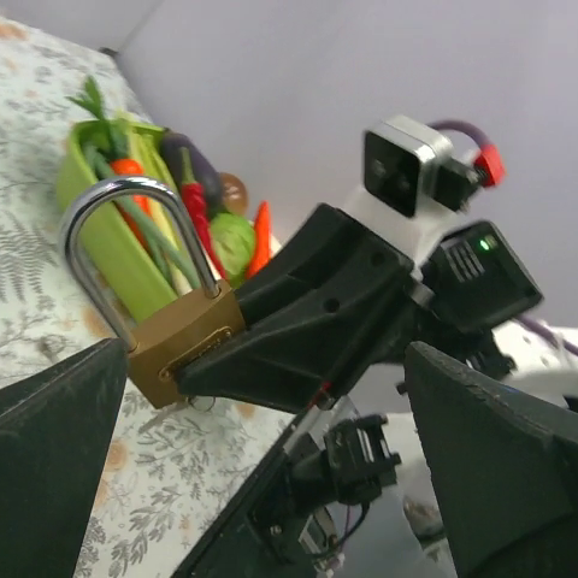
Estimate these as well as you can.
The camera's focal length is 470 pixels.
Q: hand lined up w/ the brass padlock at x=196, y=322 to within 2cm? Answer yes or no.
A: No
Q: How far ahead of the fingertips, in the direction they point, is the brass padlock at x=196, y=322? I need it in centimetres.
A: 3.8cm
